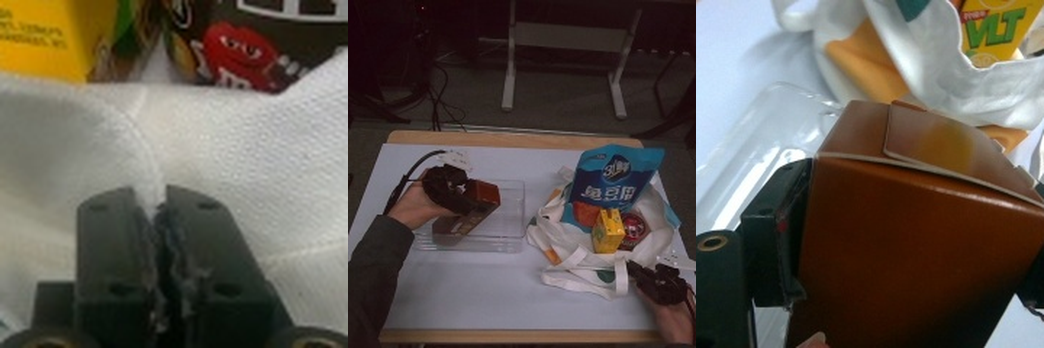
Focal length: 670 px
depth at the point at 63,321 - 7.9 cm
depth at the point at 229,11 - 11.7 cm
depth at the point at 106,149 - 9.8 cm
